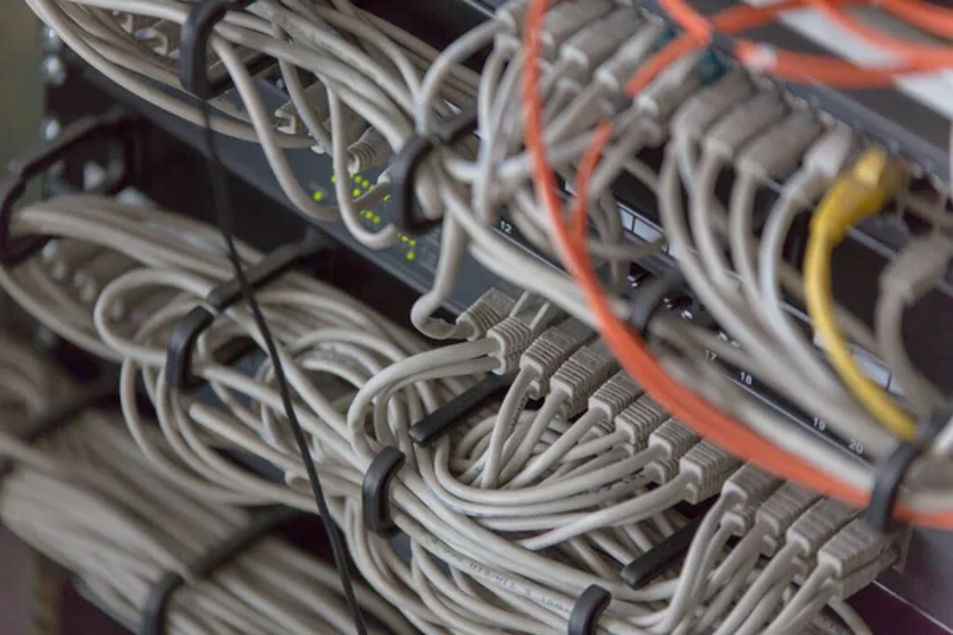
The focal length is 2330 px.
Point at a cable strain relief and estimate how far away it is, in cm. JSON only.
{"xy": [855, 548], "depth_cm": 82.1}
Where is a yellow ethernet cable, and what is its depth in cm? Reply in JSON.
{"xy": [817, 273], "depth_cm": 69.5}
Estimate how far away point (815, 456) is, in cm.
69.0
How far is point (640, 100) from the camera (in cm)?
73.0
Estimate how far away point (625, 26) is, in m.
0.76
